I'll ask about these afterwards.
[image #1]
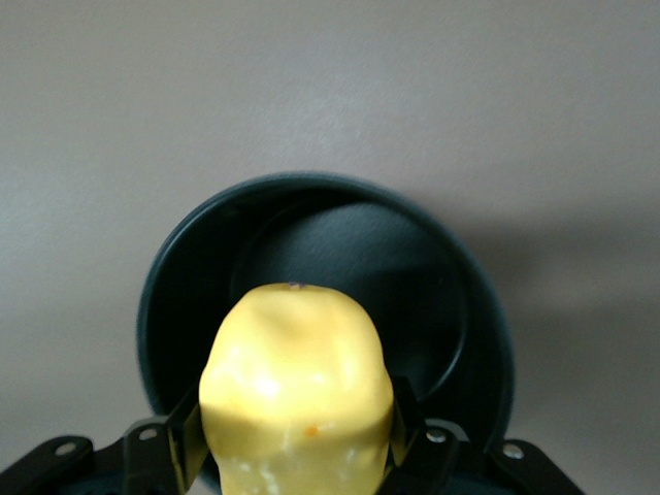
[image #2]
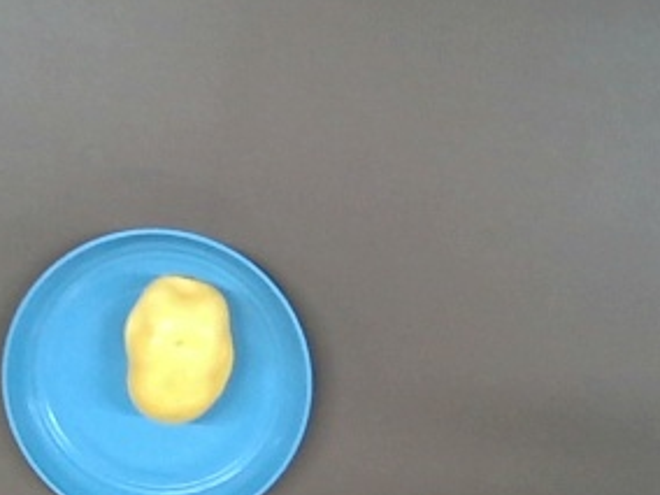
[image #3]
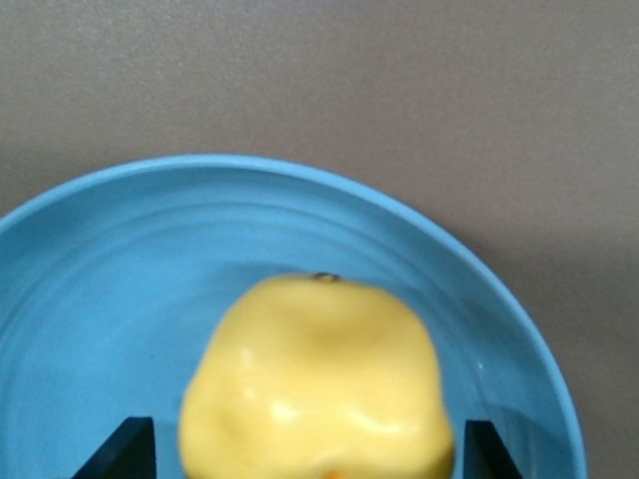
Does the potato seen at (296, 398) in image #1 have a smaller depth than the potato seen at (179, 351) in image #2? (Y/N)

Y

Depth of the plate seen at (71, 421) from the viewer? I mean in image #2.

approx. 22.7 in

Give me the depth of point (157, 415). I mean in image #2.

approx. 21.3 in

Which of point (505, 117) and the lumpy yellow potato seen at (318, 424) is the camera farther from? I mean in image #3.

point (505, 117)

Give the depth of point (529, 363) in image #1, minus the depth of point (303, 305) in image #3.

3.6 in

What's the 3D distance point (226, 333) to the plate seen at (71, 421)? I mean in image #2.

approx. 5.0 in

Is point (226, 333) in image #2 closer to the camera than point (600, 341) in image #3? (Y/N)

N

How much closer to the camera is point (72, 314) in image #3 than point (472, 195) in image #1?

2.5 in

